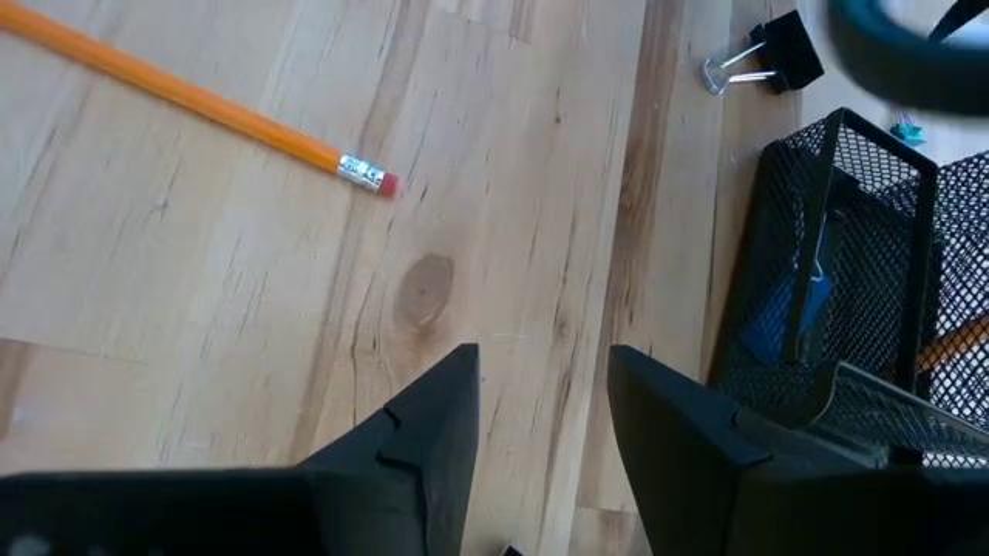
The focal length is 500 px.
The sideways correction needed to align the end effector with the orange pencil at pixel (39, 31) is 14 cm left.
The horizontal and vertical correction to target the black binder clip is 12 cm right and 7 cm up.
Projected onto the approach axis, the distance from the fingertips to the black binder clip comes to 15 cm.
